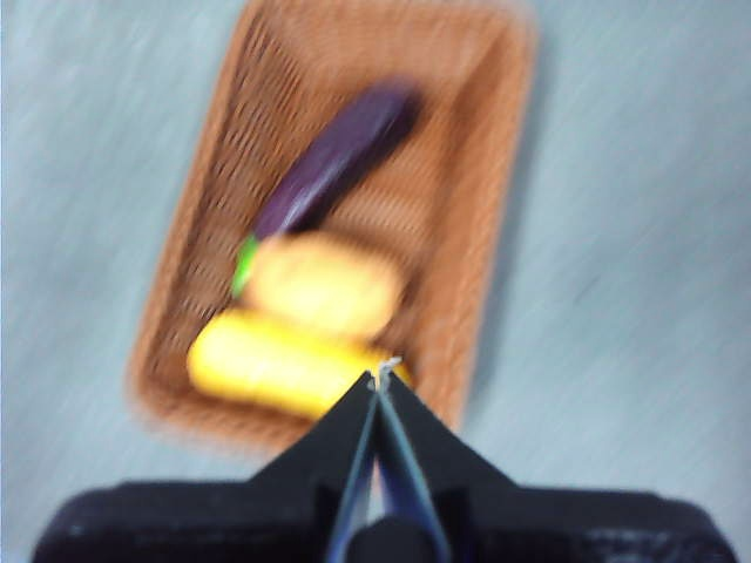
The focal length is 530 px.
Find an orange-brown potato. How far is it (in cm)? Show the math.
Pixel: (323, 286)
Edge pixels: (253, 257), (393, 312)
Size in the image = √((393 - 253)² + (312 - 257)²) = 150 px
Physical size ≈ 9.0 cm
Depth = focal length · physical size / size in the image = 530 · 9.0 / 150 = 31.8 cm
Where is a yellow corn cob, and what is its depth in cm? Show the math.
Pixel: (276, 364)
Edge pixels: (275, 409), (294, 327)
Size in the image = √((294 - 275)² + (409 - 327)²) = 84 px
Physical size ≈ 5.1 cm
Depth = focal length · physical size / size in the image = 530 · 5.1 / 84 = 32.2 cm
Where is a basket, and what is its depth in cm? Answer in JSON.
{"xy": [469, 140], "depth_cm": 37.0}
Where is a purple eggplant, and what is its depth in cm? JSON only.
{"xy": [335, 160], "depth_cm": 33.9}
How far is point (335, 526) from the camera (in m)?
0.071
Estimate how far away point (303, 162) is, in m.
0.342
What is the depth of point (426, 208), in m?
0.368
